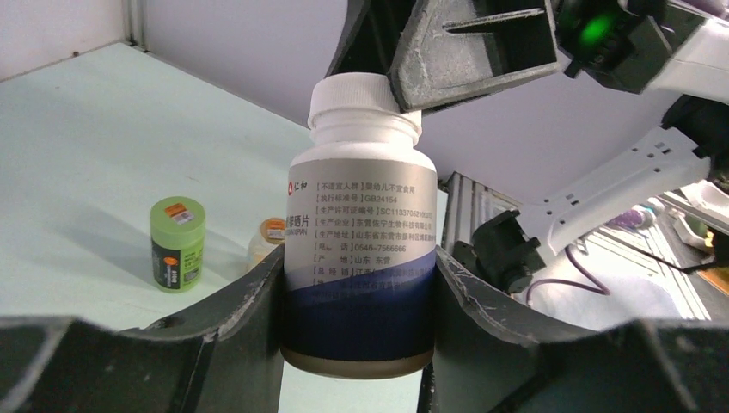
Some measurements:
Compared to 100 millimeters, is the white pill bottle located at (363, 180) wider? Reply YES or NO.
NO

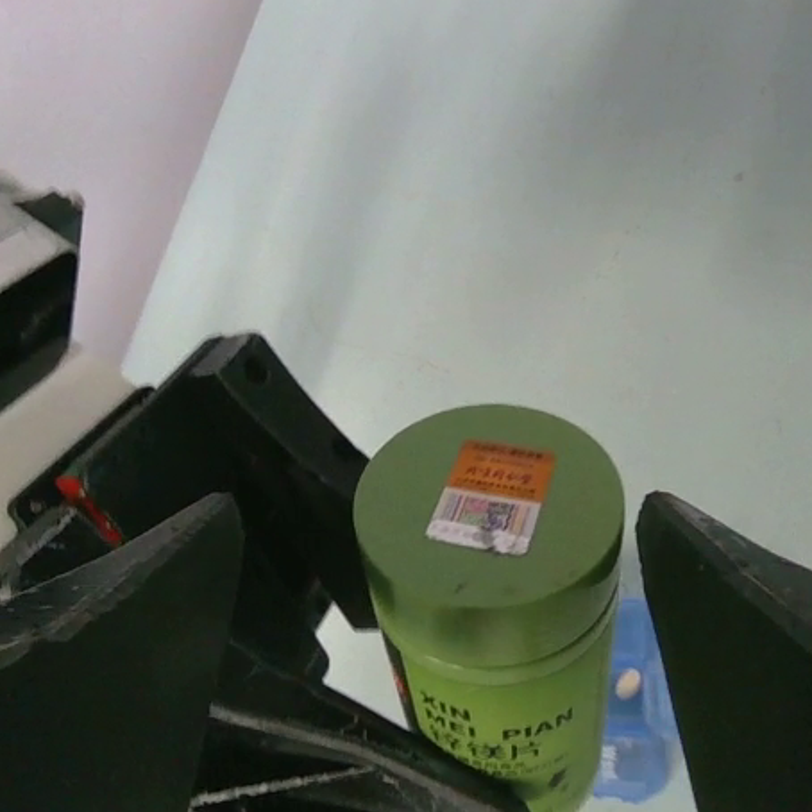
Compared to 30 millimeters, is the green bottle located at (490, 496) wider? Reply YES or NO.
YES

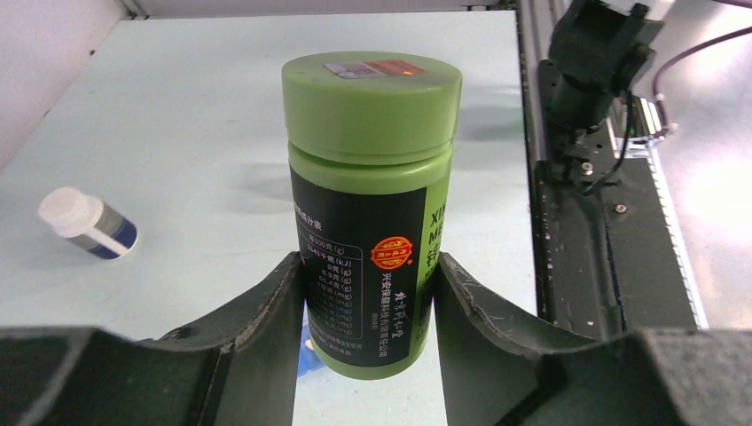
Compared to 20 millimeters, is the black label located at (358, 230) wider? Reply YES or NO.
YES

